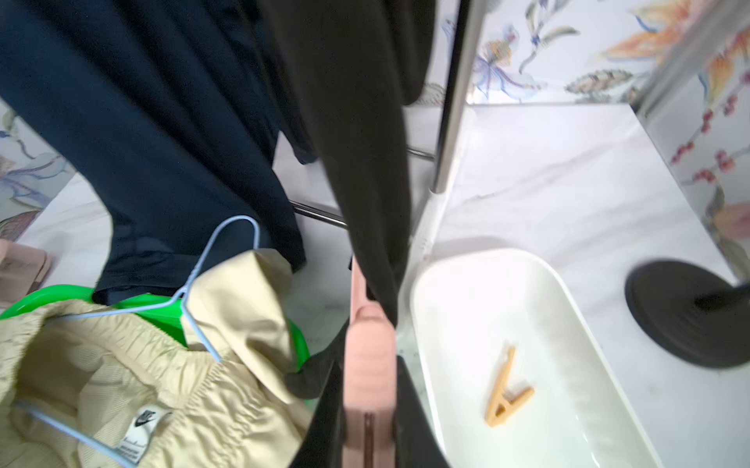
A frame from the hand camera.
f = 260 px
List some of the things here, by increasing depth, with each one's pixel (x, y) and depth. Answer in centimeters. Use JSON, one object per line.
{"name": "navy blue pants", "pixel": [174, 112], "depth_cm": 20.7}
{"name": "metal clothes rack", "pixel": [456, 76], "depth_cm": 23.4}
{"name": "orange clothespin", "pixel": [499, 408], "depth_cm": 27.6}
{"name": "green plastic basin", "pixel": [166, 319], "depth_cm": 28.8}
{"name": "white plastic basin", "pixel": [467, 310], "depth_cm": 33.0}

